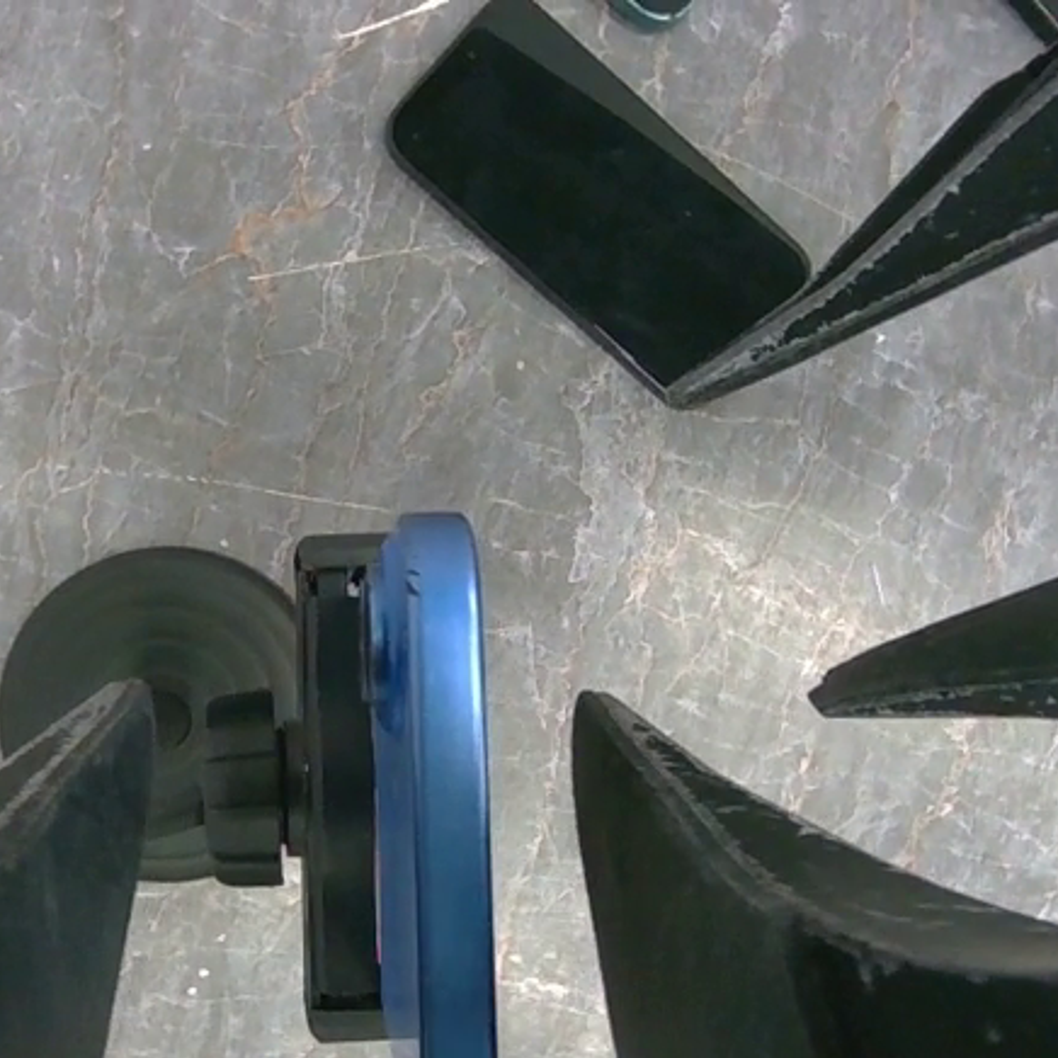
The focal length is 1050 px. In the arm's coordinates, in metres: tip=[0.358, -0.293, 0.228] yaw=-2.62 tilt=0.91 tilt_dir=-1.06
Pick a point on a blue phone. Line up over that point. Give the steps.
Blue phone: pixel (423, 593)
Where the gripper would land: (364, 711)
Offset right in the image ~ 0.006 m
Offset up in the image ~ 0.016 m
Image right, in the arm's axes = (cos(yaw), sin(yaw)) = (cos(-2.62), sin(-2.62)) = (-0.867, -0.498)
Image up, in the arm's axes = (-sin(yaw), cos(yaw)) = (0.498, -0.867)
Move = offset right * image right + offset up * image up = 0.006 * (-0.867, -0.498) + 0.016 * (0.498, -0.867) = (0.003, -0.017) m
New position = tip + move = (0.358, -0.293) + (0.003, -0.017) = (0.361, -0.310) m
Distance to move = sqrt(0.003**2 + (-0.017)**2) = 0.017 m
Lined up already (within 0.02 m)? 0.017 < 0.02, so yes
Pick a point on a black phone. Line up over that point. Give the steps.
Black phone: pixel (530, 139)
Where the gripper would land: (364, 711)
Offset right in the image ~ 0.057 m
Offset up in the image ~ 0.176 m
Image right, in the arm's axes = (cos(yaw), sin(yaw)) = (cos(-2.62), sin(-2.62)) = (-0.867, -0.498)
Image up, in the arm's axes = (-sin(yaw), cos(yaw)) = (0.498, -0.867)
Move = offset right * image right + offset up * image up = 0.057 * (-0.867, -0.498) + 0.176 * (0.498, -0.867) = (0.038, -0.181) m
New position = tip + move = (0.358, -0.293) + (0.038, -0.181) = (0.396, -0.474) m
Distance to move = sqrt(0.038**2 + (-0.181)**2) = 0.185 m
Lined up already (within 0.02 m)? 0.185 >= 0.02, so no
